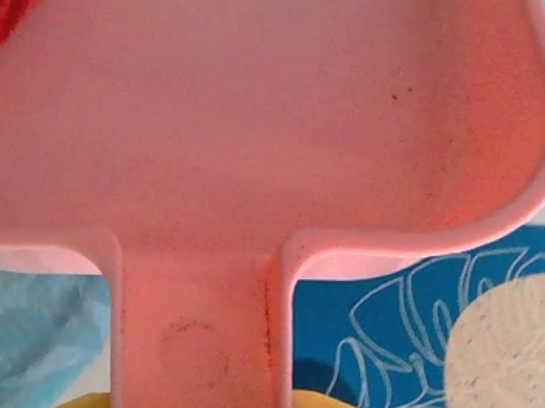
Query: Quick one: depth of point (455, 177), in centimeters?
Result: 14.1 cm, roughly.
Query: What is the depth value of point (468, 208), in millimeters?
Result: Close to 131 mm.
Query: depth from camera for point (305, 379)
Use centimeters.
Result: I'd estimate 64.8 cm.
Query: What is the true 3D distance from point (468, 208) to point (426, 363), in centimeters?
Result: Approximately 53.8 cm.
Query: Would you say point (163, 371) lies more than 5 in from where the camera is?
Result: no
